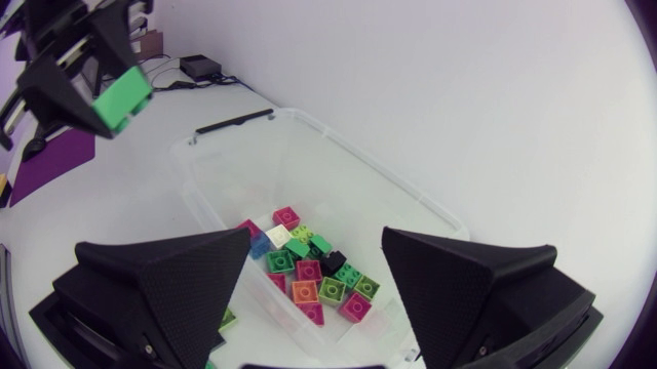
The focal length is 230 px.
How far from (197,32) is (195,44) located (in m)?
0.075

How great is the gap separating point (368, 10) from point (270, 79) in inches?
15.72

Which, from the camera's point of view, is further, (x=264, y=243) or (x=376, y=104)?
(x=376, y=104)

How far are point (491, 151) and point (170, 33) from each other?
1975mm

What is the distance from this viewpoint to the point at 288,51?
2.023 feet

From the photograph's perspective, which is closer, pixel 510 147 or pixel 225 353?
pixel 225 353

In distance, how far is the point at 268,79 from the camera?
2.350ft

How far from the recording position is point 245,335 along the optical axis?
23.0cm

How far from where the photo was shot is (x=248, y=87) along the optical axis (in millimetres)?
800

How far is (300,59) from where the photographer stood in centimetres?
60.1

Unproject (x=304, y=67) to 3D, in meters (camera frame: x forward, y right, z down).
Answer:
(0.604, -0.041, -0.295)

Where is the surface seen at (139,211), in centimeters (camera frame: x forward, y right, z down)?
(31.7, -31.7, 6.8)

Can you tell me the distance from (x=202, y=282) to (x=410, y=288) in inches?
2.83

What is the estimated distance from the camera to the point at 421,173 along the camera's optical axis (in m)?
0.491

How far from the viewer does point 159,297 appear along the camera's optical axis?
42 mm

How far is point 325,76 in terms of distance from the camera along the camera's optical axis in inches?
22.38

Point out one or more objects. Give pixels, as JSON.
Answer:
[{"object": "clear container", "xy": [339, 145]}]

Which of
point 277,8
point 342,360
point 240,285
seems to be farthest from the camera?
point 277,8
